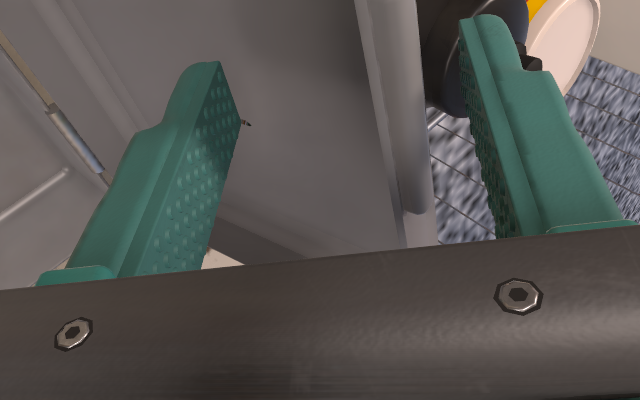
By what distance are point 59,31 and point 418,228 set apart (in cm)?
16.7

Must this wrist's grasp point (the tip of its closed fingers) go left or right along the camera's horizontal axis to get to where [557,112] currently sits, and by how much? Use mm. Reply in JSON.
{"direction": "right", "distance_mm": 36}

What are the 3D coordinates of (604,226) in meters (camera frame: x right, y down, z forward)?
(0.038, 0.004, 0.078)

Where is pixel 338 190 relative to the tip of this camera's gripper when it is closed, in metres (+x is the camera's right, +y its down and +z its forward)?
(0.001, 0.029, 0.071)

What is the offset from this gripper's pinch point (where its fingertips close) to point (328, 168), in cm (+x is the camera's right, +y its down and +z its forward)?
(-0.3, 2.1, 6.3)

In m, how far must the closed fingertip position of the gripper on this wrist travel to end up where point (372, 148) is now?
0.04

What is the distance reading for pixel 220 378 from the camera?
0.194 feet

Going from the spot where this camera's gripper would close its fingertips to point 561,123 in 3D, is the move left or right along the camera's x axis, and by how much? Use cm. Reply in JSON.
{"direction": "right", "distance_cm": 3.6}

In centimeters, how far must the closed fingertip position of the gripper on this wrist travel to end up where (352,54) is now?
1.2

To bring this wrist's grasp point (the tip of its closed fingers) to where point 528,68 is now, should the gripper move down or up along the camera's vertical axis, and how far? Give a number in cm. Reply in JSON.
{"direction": "up", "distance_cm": 2.2}

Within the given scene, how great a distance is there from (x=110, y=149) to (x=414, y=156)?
0.19m

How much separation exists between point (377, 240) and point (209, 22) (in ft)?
0.35

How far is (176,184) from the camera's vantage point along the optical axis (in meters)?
0.11

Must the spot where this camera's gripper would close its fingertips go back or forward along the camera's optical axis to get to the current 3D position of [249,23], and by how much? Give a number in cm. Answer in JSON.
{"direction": "forward", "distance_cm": 2.4}

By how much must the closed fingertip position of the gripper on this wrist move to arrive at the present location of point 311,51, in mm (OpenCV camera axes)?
(-8, -10, 17)

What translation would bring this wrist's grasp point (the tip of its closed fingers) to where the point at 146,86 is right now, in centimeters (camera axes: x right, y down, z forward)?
(-7.9, -1.6, 9.7)

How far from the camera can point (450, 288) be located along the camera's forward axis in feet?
0.20

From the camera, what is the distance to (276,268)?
0.07 meters

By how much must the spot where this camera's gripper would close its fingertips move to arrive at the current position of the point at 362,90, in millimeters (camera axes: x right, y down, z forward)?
(7, 1, 18)

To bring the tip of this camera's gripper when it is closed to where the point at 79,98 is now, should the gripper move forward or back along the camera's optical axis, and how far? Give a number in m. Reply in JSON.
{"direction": "forward", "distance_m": 0.104}
